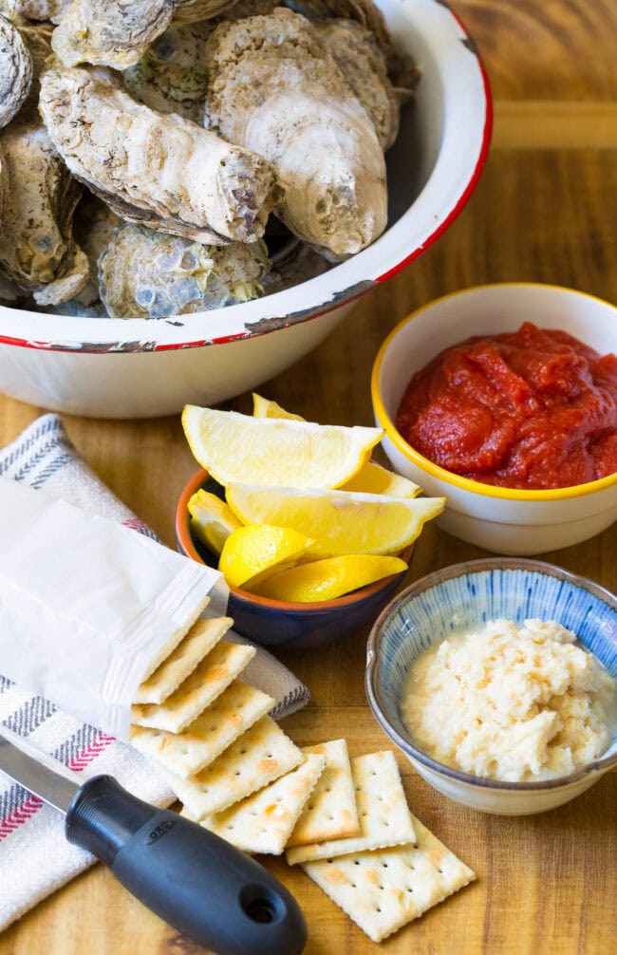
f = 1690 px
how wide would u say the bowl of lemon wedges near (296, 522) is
About 9.2 cm.

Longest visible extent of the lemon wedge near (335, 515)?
About 8.1 cm.

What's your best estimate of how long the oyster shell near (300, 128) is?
About 10.8 cm.

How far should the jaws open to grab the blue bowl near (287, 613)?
About 7.9 cm.

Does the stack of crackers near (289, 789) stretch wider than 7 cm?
No.

